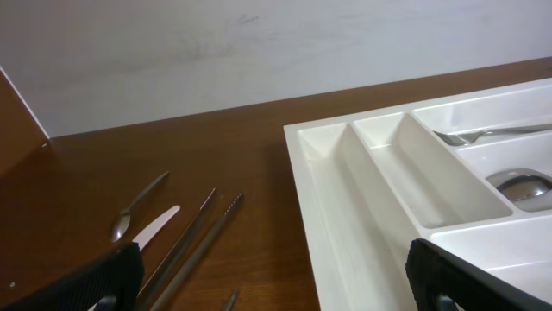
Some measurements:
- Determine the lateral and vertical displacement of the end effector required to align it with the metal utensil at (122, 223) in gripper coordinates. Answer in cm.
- 19.9 cm to the left, 16.2 cm down
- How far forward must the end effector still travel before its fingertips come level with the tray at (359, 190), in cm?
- Approx. 22.7 cm
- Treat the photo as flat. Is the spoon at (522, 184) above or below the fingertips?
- Above
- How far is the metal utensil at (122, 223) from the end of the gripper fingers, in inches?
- Approx. 13.1 in
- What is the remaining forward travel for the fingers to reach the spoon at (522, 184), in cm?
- Approx. 19.0 cm
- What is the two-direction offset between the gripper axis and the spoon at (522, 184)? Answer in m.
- 0.269 m to the right, 0.089 m down
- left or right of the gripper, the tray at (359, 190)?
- Right
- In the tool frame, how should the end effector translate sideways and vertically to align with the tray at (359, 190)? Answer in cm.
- 10.3 cm to the right, 12.1 cm down
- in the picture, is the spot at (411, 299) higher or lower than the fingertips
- Lower
